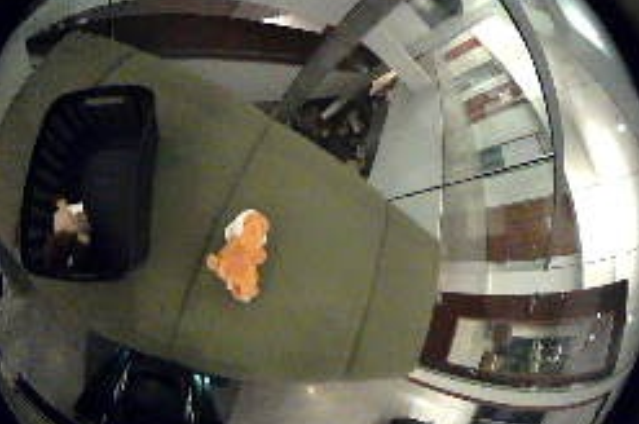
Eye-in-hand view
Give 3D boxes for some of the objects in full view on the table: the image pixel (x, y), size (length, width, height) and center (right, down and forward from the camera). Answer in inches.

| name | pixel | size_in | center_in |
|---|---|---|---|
| orange stuffed toy | [239, 262] | [7.8, 4.4, 3.7] | [-7.5, 3.8, 15.8] |

